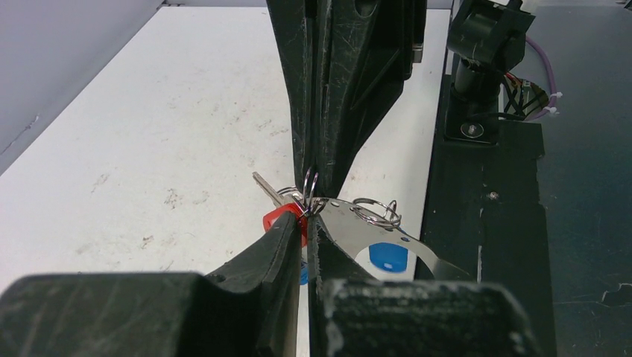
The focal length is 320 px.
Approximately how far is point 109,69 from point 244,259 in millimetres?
789

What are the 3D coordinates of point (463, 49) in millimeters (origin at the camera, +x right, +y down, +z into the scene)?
(187, -168, 402)

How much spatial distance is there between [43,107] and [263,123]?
1.599ft

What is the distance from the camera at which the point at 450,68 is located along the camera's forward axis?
538 mm

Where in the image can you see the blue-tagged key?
(388, 256)

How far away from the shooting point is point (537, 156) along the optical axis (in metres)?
0.42

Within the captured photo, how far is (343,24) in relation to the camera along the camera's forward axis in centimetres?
12.1

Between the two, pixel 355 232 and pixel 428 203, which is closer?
pixel 355 232

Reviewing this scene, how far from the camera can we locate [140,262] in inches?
16.66

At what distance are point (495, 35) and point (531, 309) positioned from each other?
0.30 metres

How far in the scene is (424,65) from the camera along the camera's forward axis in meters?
0.55

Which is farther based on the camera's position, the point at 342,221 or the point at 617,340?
the point at 617,340

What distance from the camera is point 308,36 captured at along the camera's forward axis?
12.7cm

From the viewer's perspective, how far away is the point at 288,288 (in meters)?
0.10

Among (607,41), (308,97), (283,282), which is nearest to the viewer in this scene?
(283,282)

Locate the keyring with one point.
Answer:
(379, 220)

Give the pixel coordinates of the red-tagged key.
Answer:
[277, 216]

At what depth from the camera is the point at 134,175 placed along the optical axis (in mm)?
511

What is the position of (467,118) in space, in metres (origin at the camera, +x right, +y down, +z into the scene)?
(0.221, -0.092, 0.462)

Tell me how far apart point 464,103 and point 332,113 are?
41.6 cm
